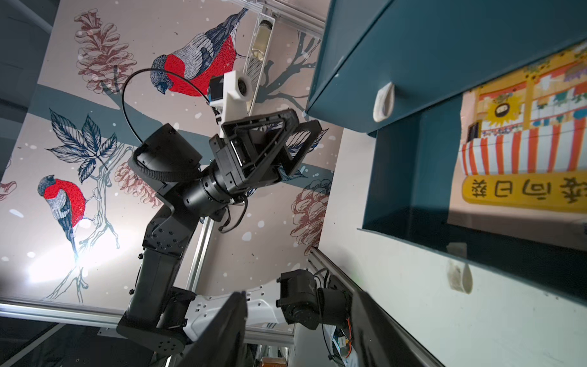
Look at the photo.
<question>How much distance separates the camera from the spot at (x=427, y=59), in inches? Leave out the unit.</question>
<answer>6</answer>
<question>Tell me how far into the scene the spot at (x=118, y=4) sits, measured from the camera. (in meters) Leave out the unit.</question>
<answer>0.68</answer>
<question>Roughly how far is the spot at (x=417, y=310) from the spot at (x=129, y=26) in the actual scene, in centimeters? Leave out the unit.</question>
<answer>102</answer>
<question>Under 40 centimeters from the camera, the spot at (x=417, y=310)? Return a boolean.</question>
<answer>True</answer>
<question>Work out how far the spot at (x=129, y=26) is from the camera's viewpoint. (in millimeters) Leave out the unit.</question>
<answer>688</answer>
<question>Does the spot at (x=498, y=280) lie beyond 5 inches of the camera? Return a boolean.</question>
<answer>True</answer>
